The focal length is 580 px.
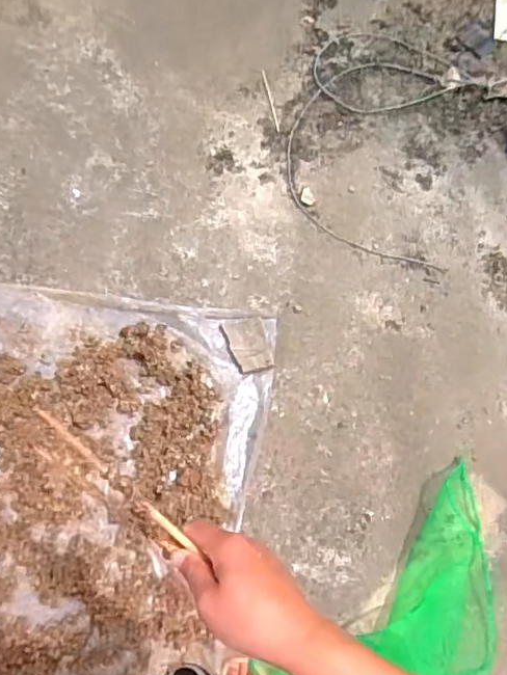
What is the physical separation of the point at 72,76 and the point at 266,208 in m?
0.750

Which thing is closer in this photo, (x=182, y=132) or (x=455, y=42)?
(x=182, y=132)

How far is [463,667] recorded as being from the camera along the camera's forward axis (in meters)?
1.276

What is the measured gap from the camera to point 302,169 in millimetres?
1715

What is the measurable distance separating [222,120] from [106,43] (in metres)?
0.484

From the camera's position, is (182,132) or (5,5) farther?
(5,5)

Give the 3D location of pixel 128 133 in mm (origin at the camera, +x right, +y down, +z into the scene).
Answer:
(-371, -605, 1726)

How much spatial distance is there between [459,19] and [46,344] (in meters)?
1.811

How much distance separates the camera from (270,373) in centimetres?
146.5

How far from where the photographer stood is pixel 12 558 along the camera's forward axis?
1.310 m

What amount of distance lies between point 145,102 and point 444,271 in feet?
3.343

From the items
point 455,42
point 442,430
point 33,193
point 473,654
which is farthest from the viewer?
point 455,42

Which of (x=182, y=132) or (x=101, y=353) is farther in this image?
(x=182, y=132)

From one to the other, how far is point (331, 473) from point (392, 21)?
1577mm

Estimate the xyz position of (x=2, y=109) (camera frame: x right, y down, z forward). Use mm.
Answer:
(-751, -682, 1740)

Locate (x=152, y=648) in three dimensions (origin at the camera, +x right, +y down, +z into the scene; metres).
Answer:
(-0.221, 0.680, 1.261)

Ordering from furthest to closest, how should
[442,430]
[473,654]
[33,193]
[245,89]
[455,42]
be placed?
[455,42]
[245,89]
[33,193]
[442,430]
[473,654]

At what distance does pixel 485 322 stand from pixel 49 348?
1156 mm

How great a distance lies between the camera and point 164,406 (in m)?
1.410

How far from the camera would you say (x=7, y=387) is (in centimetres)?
140.4

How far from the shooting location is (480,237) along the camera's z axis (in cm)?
169.7

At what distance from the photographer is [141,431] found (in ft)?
4.568

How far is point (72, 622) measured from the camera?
4.176ft
